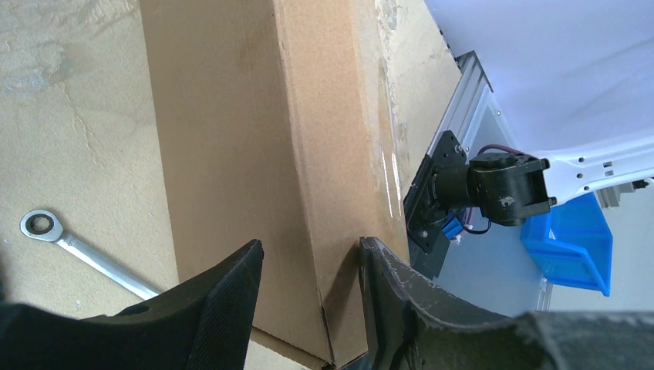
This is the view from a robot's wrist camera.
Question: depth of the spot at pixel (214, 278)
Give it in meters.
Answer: That's 0.095 meters.

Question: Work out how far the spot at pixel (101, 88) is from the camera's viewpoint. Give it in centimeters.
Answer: 24.1 centimeters or so.

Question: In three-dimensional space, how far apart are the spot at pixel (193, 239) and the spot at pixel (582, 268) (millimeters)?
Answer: The distance is about 777 millimeters.

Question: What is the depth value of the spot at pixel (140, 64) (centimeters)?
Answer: It's 25.9 centimeters away.

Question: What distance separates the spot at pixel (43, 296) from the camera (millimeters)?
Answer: Around 213 millimeters.

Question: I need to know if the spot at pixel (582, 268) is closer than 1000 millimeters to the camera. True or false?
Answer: True

